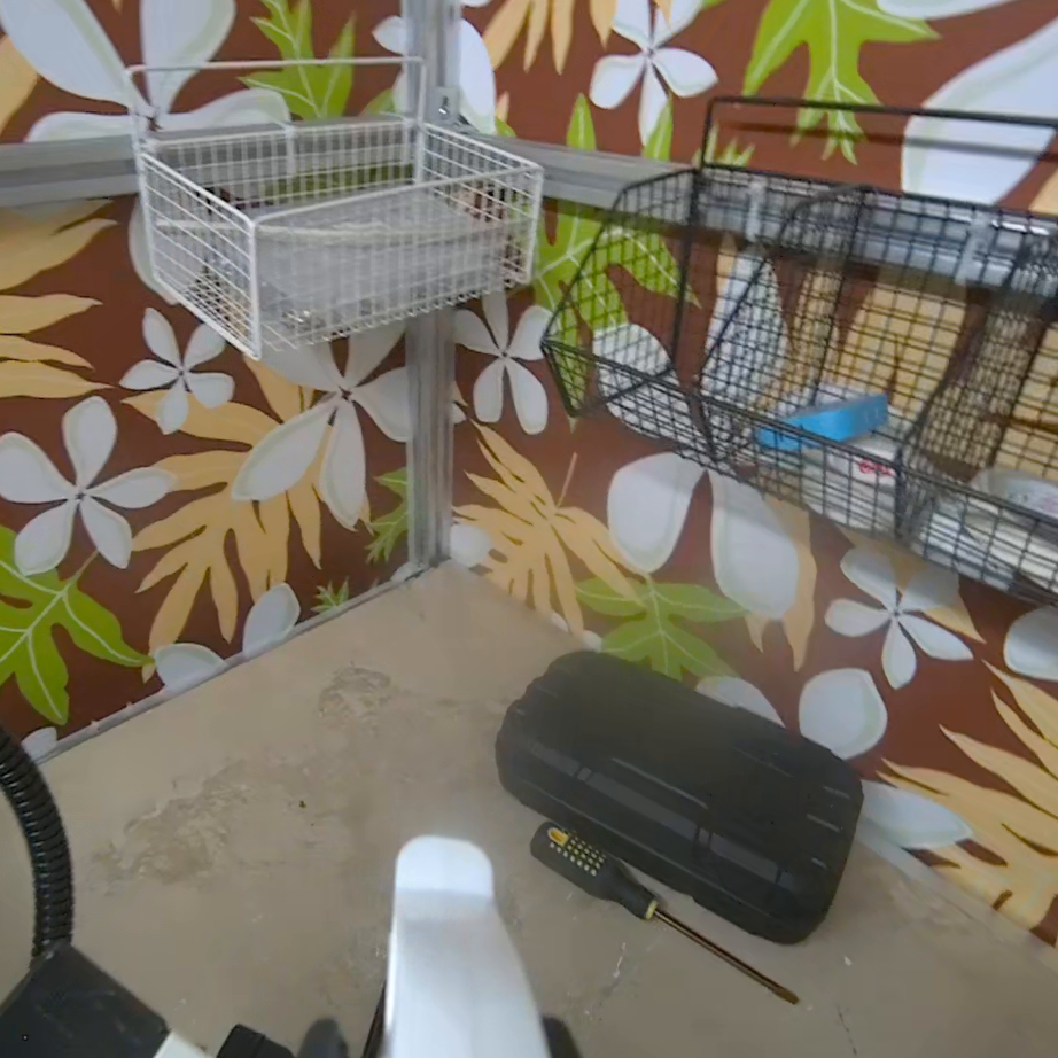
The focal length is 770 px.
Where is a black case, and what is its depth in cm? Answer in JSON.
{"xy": [721, 803], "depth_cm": 53.0}
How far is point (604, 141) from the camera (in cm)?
58.0
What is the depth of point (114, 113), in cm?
53.1
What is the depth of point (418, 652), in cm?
77.0
